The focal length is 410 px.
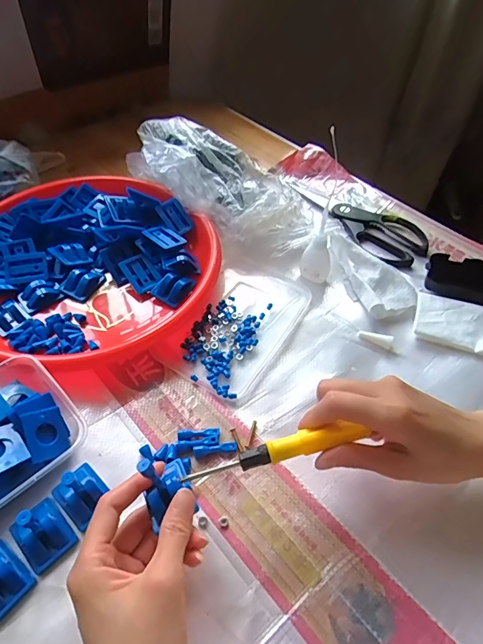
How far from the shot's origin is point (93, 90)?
71.3cm

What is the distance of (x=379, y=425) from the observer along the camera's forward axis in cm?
28.4

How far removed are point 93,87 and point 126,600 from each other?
2.497 feet

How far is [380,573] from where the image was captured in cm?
30.2

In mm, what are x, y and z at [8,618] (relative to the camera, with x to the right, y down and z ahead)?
(-159, 203, 281)

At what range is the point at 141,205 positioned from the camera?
500mm

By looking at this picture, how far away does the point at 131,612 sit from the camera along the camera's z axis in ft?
0.741

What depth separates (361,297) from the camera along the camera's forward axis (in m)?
0.467

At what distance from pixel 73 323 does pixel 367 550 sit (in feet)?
1.144

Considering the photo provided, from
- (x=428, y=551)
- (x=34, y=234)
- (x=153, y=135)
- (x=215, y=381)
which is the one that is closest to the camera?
(x=428, y=551)

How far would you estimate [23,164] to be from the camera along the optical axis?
0.573 metres

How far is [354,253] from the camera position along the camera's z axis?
49.8 cm

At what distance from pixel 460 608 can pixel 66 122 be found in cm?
81.8

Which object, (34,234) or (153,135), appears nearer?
(34,234)

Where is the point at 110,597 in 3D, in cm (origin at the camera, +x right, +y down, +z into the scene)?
(-7.4, 15.7, 23.5)

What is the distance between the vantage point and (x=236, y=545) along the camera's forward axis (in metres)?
0.313

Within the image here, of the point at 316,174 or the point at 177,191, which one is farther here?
the point at 316,174

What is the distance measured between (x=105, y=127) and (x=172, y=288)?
45.5 centimetres

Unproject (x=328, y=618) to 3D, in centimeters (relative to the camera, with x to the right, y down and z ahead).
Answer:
(6.0, 20.6, 28.5)

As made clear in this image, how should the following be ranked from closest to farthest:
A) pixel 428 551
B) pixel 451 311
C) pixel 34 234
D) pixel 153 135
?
pixel 428 551, pixel 451 311, pixel 34 234, pixel 153 135

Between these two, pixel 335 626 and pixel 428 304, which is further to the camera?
pixel 428 304

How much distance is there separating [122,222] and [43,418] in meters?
0.245

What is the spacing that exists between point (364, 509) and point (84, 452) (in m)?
0.240
